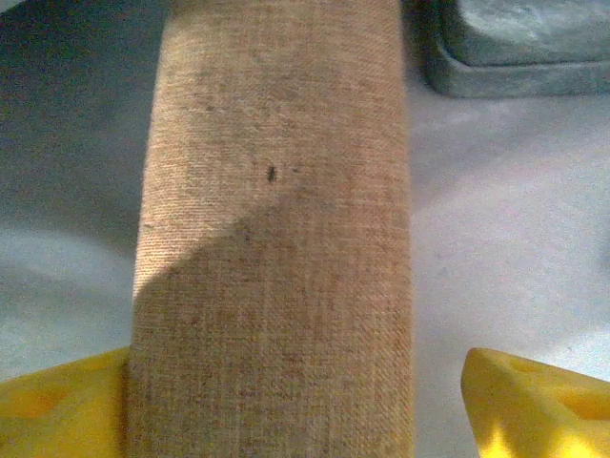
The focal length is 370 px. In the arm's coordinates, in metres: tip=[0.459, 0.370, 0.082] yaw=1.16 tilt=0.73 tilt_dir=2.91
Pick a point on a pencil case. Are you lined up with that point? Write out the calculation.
Pencil case: at (272, 239)
Spot straight below the gripper: (310, 366)
Gap right in the image ~ -0.003 m
Gap up in the image ~ 0.028 m
Image right, in the arm's axes = (cos(yaw), sin(yaw)) = (cos(1.16), sin(1.16)) = (0.399, 0.917)
Image up, in the arm's axes = (-sin(yaw), cos(yaw)) = (-0.917, 0.399)
Move = gap right * image right + gap up * image up = -0.003 * (0.399, 0.917) + 0.028 * (-0.917, 0.399) = (-0.027, 0.008) m
Goal = tip + move = (0.459, 0.370) + (-0.027, 0.008) = (0.432, 0.378) m
Distance to move = sqrt((-0.027)**2 + 0.008**2) = 0.028 m
Lined up (within 0.02 m)? 0.028 >= 0.02, so no
